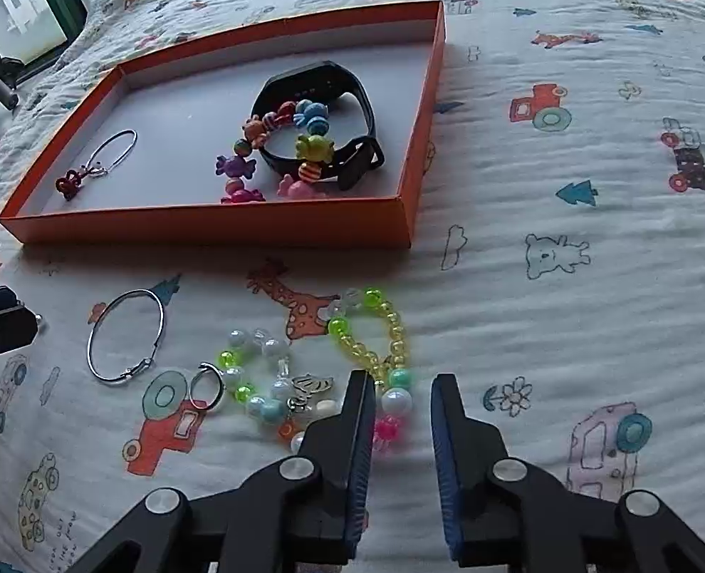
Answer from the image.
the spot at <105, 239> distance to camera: 22.2 cm.
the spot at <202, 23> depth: 39.8 cm.
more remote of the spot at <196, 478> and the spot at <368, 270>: The spot at <368, 270>.
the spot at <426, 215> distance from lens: 18.2 cm.
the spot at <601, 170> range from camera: 17.2 cm.
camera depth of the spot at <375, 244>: 17.5 cm.
